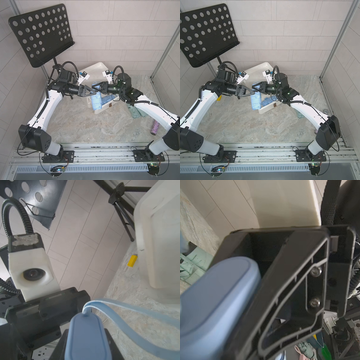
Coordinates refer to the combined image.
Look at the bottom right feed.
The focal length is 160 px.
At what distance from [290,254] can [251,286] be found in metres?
0.030

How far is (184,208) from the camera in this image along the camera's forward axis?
24.45 inches

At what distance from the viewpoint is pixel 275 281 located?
3.12 inches

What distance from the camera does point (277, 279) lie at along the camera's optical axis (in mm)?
80

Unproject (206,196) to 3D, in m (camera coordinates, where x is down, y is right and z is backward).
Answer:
(-0.287, -0.268, -0.731)

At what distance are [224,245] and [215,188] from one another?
69.7cm

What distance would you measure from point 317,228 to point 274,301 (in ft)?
0.185

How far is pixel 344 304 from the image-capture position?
0.428 ft

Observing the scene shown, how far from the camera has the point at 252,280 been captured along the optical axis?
77 mm

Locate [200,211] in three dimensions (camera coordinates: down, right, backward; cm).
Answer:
(-23.7, -30.7, -75.6)

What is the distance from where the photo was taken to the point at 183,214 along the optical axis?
602mm

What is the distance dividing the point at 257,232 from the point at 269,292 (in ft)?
0.197

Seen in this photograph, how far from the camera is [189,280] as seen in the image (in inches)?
18.92

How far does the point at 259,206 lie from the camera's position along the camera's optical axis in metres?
0.130
